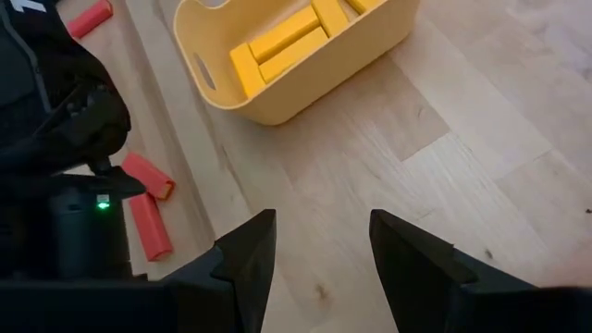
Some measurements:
### how far left or right do the fingers have to go to be in line with the red block at (154, 240)
left: 6.2 inches

### Right or left: which way to slide the gripper toward the yellow tray at (213, 28)?
left

### how far ahead along the gripper direction is the red block at (154, 240)
6.5 inches

### Approach-axis distance from fingertips to the yellow tray at (213, 28), please.
9.3 inches

